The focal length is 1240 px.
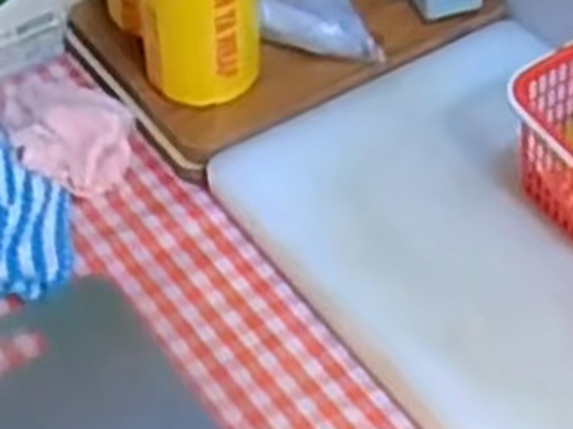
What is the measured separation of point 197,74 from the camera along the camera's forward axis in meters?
0.97

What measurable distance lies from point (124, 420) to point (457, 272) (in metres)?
0.26

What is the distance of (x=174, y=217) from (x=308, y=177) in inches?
4.60

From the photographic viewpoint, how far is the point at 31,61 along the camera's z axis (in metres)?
1.09

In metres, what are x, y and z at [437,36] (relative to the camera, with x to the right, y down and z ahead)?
(0.128, -0.151, 1.051)

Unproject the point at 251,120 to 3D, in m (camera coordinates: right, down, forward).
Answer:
(-0.029, -0.079, 1.031)

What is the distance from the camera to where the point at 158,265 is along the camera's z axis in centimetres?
93.5

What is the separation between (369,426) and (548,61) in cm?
29.8

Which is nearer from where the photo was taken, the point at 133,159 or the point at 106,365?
the point at 106,365

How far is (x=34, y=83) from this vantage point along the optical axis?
107.9 centimetres

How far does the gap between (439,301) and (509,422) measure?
112mm

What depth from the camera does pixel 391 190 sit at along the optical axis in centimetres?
97.6

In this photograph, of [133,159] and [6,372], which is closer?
[6,372]

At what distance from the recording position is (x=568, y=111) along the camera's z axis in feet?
2.84

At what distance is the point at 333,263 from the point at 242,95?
16.2 cm

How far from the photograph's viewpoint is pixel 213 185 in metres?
1.00

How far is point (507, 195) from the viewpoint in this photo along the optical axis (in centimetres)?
93.9

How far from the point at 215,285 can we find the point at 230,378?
0.284 feet

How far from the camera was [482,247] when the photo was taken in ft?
3.01

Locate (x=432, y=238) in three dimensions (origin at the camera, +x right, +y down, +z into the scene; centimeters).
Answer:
(10.9, 1.8, 93.6)
